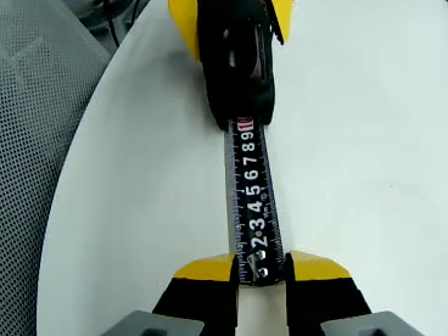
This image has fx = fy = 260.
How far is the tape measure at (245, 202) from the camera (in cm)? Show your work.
Real size ≈ 2.5 cm
Endpoints: (229, 205), (274, 198)
Apparent size = √((274 - 229)² + (205 - 198)²) = 46 px
Distance from the camera = focal length · real size / apparent size = 260 · 2.5 / 46 = 14.1 cm
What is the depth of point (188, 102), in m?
0.205
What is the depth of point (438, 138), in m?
0.166
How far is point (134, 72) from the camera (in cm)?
24.3
